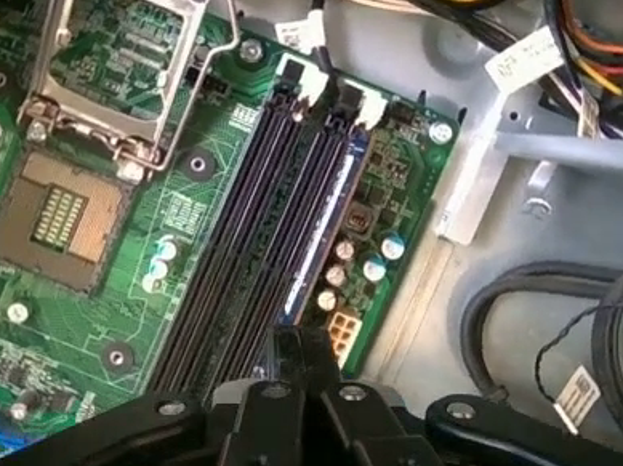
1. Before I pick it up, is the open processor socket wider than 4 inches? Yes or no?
no
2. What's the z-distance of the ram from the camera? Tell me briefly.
It's roughly 8.1 inches from the lens.
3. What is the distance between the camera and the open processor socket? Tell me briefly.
Around 8.7 inches.
